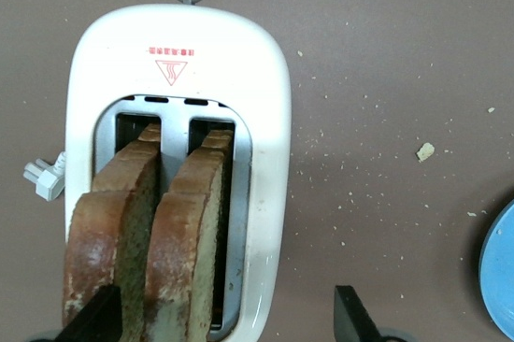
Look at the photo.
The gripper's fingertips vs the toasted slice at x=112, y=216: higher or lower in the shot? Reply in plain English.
The gripper's fingertips are lower in the shot.
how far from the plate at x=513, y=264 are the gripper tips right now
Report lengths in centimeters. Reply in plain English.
The gap between the jaw tips and the plate at x=513, y=264 is about 35.6 centimeters.
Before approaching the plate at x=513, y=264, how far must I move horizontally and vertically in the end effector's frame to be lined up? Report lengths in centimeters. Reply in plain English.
The in-plane displacement from the gripper axis to the plate at x=513, y=264 amounts to 28.3 centimeters right and 6.8 centimeters down.
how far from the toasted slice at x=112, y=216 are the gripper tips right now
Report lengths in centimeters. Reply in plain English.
The gap between the jaw tips and the toasted slice at x=112, y=216 is about 6.2 centimeters.
